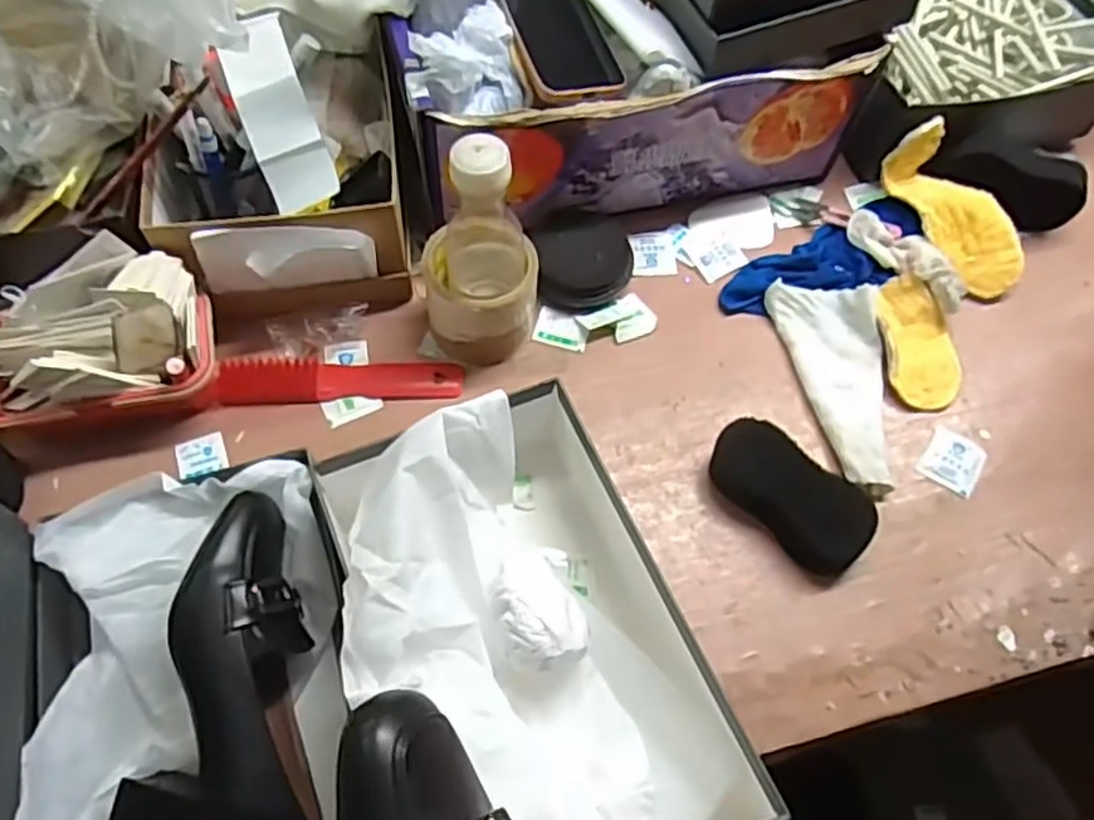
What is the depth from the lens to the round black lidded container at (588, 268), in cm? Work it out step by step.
Edges: (538, 261), (633, 261)
Real span across the line of sight ≈ 8.4 cm
Span in pixels = 633 − 538 = 95 px
Focal length ≈ 760 px
Distance from the camera = focal length × real span / span in pixels = 760 × 8.4 / 95 = 67.2 cm
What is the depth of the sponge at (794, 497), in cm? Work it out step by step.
Edges: (722, 430), (861, 553)
Real span across the line of sight ≈ 14.0 cm
Span in pixels = √((861 − 722)² + (553 − 430)²) = 186 px
Distance from the camera = focal length × real span / span in pixels = 760 × 14.0 / 186 = 57.2 cm
